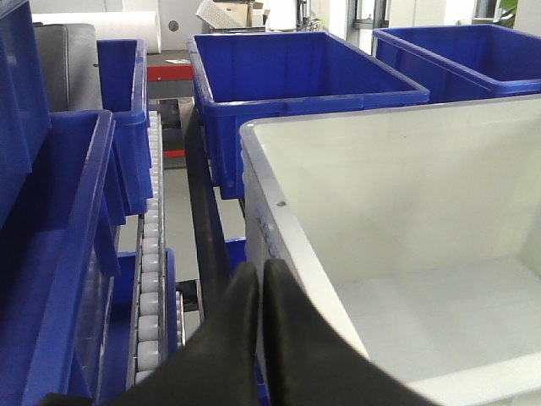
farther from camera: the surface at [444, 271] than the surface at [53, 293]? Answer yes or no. yes
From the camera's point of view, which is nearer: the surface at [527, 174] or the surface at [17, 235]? the surface at [527, 174]
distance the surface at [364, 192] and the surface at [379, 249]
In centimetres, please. 8.6 cm
